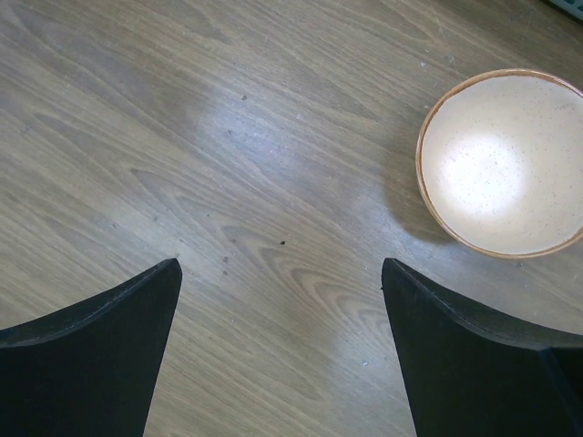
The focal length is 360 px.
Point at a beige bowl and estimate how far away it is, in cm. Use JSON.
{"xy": [498, 158], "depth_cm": 25.9}
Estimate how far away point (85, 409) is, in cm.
8.2
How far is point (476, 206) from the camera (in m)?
0.26
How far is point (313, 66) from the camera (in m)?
0.28
